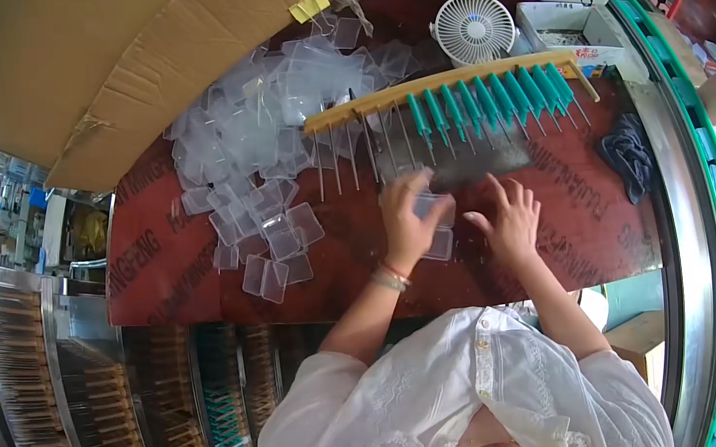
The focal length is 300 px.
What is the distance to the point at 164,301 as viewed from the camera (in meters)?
0.487

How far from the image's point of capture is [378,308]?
1.445 feet

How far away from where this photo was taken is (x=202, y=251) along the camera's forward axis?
64.0 centimetres

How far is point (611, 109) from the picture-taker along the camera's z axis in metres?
0.452

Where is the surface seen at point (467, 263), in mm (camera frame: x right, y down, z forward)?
(192, 71, 499)

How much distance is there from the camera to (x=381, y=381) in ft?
0.910

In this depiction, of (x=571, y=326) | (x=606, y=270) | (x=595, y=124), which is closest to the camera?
(x=571, y=326)

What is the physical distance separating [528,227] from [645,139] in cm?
37.9

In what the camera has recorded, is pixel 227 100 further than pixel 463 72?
Yes

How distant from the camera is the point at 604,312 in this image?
1.013m

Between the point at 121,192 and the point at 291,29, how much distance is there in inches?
19.56

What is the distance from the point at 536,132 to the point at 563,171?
9.7 cm

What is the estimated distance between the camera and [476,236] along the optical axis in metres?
0.507

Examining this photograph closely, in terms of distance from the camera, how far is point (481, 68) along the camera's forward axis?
16.09 inches

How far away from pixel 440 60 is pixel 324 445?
0.721 metres

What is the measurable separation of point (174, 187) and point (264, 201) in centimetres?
21.0

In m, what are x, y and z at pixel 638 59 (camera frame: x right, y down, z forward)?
(0.665, -0.410, 0.396)

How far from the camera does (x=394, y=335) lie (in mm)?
477

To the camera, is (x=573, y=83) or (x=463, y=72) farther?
(x=573, y=83)

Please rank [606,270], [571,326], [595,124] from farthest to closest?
[595,124]
[606,270]
[571,326]

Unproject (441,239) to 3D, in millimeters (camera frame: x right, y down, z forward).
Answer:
(139, 26, 488)

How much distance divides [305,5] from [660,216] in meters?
0.734

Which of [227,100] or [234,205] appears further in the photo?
[234,205]
